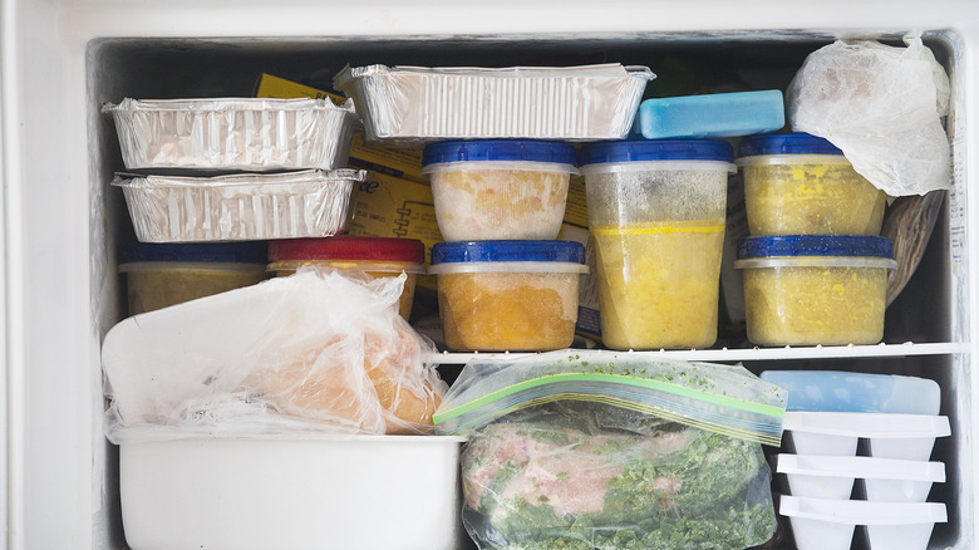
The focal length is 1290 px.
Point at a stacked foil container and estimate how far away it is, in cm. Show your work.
Position in the image: (246, 148)
Edges: (126, 166), (364, 173)
Span in pixels = √((364 - 126)² + (173 - 166)²) = 238 px
Physical span ≈ 16.3 cm
Depth = focal length × physical span / span in pixels = 1290 × 16.3 / 238 = 88.3 cm
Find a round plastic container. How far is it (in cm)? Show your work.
Position in the image: (657, 240)
Edges: (657, 142), (657, 348)
Span in pixels = 348 - 142 = 206 px
Physical span ≈ 14.6 cm
Depth = focal length × physical span / span in pixels = 1290 × 14.6 / 206 = 91.4 cm
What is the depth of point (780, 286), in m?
0.911
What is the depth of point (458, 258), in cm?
91.4
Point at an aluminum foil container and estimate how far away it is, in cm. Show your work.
Position in the image: (496, 102)
Edges: (335, 87), (639, 99)
Span in pixels = √((639 - 335)² + (99 - 87)²) = 304 px
Physical span ≈ 20.8 cm
Depth = focal length × physical span / span in pixels = 1290 × 20.8 / 304 = 88.3 cm
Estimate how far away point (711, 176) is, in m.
0.918
